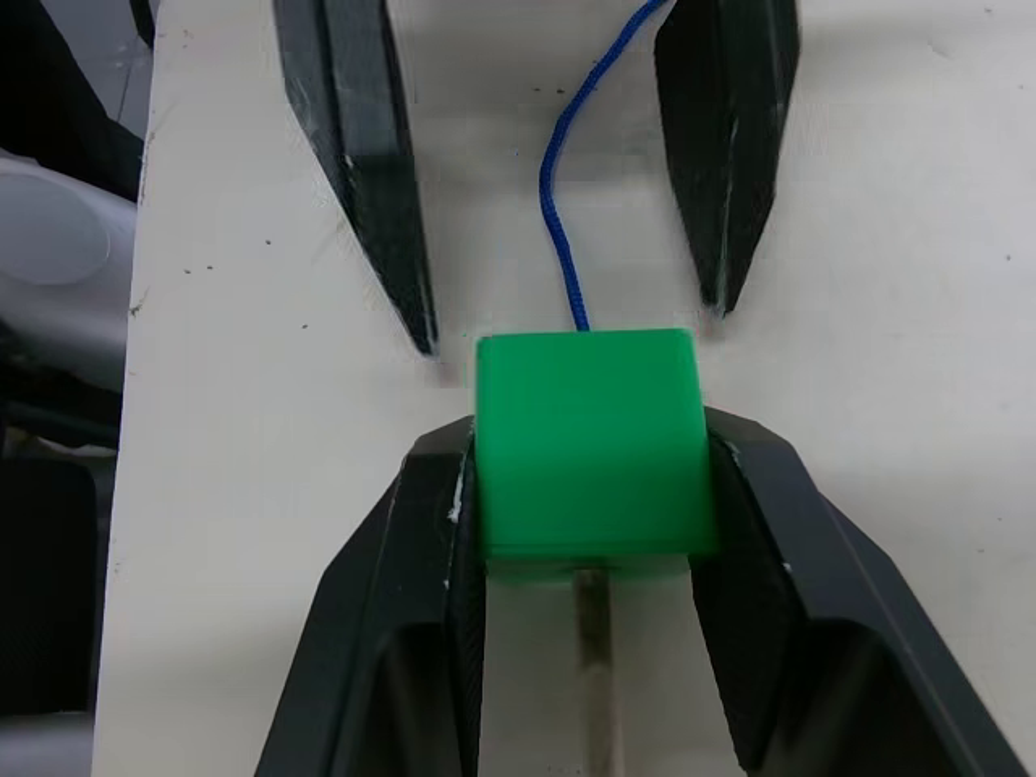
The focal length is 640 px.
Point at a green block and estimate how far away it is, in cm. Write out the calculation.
Location: (591, 441)
Opposite edges: (476, 450), (705, 441)
Apparent size = √((705 - 476)² + (450 - 441)²) = 229 px
Real size ≈ 2.8 cm
Distance from the camera = focal length × real size / apparent size = 640 × 2.8 / 229 = 7.8 cm
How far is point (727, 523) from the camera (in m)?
0.071
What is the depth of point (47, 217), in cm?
27.8
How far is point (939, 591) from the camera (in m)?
0.091
